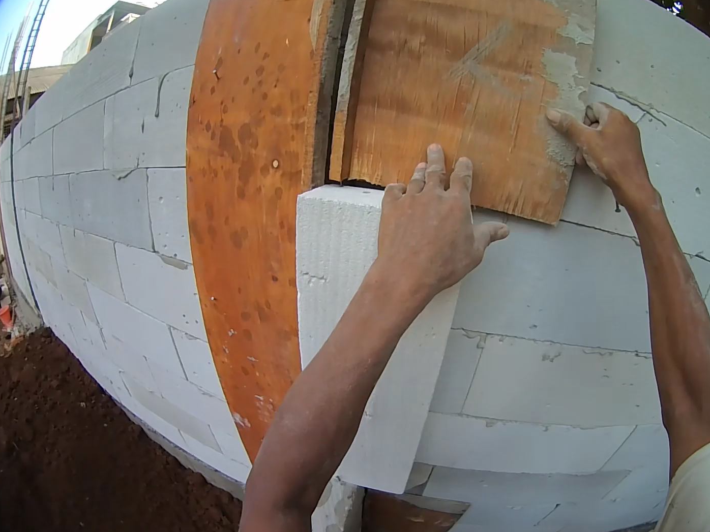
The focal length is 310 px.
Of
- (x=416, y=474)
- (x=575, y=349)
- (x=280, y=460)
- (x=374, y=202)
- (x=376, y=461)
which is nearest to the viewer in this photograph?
(x=280, y=460)

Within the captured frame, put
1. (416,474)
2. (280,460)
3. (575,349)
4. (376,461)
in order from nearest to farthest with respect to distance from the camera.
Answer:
(280,460) < (575,349) < (376,461) < (416,474)

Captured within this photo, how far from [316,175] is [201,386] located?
735 millimetres

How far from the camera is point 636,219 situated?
8.72 inches

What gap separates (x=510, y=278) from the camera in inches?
16.23

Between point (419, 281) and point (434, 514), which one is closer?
point (419, 281)

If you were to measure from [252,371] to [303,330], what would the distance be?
309 mm

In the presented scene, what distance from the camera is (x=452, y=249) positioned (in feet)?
0.863

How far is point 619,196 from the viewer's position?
0.773 feet

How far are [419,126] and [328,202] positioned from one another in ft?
0.500

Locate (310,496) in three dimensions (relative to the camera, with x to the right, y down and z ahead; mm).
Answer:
(-50, 214, 234)

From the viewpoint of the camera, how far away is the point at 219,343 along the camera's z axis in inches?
25.89

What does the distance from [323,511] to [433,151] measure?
0.697 meters

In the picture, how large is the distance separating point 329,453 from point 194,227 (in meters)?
0.489

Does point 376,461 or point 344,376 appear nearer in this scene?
point 344,376

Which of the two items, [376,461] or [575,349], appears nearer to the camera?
[575,349]

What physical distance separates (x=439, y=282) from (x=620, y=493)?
1.044m

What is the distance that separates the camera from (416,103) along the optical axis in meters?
0.350

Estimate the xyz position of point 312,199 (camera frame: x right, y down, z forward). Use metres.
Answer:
(-0.050, -0.075, 0.353)

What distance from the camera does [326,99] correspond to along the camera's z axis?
0.371m

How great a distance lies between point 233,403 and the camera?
2.462 feet

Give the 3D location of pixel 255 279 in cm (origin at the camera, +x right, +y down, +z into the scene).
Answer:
(-17.8, 2.4, 54.0)

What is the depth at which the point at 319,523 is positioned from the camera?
1.576ft
